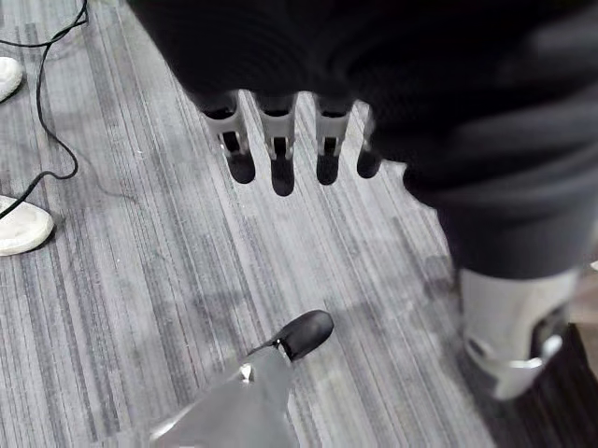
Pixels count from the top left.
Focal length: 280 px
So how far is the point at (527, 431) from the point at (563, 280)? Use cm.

74.4cm

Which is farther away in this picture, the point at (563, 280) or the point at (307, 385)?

the point at (307, 385)

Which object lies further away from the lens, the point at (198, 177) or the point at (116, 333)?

the point at (198, 177)

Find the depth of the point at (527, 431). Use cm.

56.8cm

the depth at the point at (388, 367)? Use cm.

57.4cm

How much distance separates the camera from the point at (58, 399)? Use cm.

50.9cm

